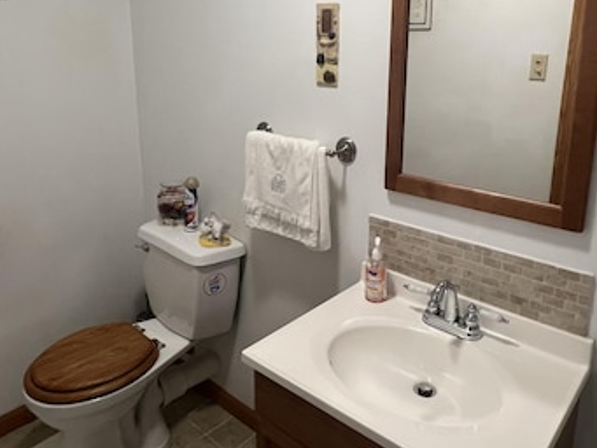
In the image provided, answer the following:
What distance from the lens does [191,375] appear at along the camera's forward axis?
2214 millimetres

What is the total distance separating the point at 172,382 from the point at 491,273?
1.43 meters

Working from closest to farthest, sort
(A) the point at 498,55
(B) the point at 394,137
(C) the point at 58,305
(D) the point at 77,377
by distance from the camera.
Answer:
1. (A) the point at 498,55
2. (B) the point at 394,137
3. (D) the point at 77,377
4. (C) the point at 58,305

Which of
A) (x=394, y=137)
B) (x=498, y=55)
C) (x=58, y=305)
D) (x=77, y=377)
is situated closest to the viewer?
(x=498, y=55)

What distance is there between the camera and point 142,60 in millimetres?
2090

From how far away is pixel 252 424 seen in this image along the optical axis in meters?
2.18

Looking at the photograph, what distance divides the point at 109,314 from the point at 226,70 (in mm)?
1281

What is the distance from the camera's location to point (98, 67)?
6.72 ft

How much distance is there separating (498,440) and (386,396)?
0.34 meters

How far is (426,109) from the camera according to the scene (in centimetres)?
126

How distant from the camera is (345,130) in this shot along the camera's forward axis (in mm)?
1458

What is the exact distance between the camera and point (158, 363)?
1.90m

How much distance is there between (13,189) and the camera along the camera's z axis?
197 cm

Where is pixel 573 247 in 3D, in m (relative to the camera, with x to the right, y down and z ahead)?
(0.63, 0.05, 1.10)

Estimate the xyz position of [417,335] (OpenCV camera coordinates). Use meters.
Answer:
(0.31, 0.28, 1.31)

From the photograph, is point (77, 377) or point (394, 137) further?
point (77, 377)

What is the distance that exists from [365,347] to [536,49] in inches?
33.2

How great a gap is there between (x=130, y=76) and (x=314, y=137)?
3.42ft

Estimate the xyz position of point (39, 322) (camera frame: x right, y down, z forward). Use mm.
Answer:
(-1032, 378, 2192)

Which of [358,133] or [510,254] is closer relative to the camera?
[510,254]

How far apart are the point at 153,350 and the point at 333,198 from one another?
0.88m

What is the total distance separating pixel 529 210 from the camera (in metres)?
1.13
